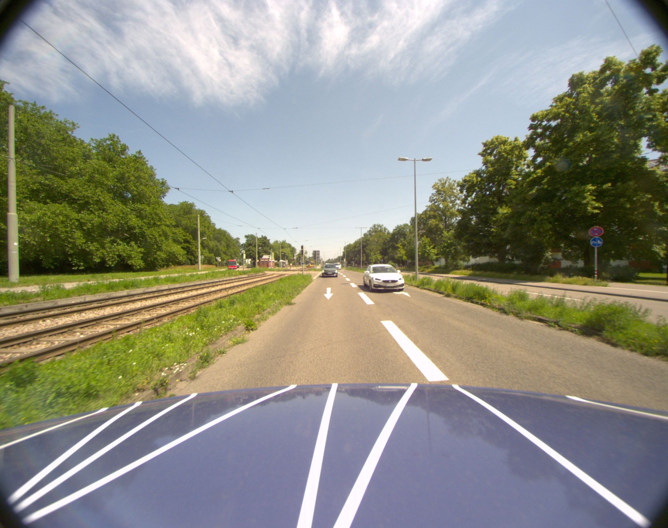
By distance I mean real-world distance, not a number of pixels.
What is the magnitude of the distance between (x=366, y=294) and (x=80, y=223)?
36.1 meters

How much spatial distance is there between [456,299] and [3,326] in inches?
567

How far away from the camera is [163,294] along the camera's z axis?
1271 cm

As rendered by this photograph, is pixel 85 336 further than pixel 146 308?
No

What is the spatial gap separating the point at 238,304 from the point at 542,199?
28.2 meters

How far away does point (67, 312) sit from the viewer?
8.05 meters

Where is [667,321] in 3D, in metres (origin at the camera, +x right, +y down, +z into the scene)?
(9.30, 1.54, 6.57)

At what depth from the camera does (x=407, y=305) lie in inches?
358

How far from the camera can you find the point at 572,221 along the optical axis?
1910 cm

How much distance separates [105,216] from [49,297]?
26.3 metres

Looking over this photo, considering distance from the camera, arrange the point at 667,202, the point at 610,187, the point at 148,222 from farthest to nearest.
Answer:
the point at 148,222 → the point at 610,187 → the point at 667,202

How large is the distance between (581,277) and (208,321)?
26.0m

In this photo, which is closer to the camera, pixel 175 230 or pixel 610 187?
pixel 610 187

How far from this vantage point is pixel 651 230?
56.9 feet

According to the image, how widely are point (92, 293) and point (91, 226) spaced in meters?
25.8

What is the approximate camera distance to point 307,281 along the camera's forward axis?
19.0 metres

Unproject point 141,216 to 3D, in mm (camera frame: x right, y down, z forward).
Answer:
(-31604, -8119, 38280)

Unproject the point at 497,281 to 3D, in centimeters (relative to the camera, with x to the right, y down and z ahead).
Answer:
(1421, 127, 2056)

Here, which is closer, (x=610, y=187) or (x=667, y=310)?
(x=667, y=310)

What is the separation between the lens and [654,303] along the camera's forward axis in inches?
377

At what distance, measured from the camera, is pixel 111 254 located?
106 ft

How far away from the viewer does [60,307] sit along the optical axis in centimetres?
859

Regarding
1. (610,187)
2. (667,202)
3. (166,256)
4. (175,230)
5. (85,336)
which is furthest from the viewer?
(175,230)
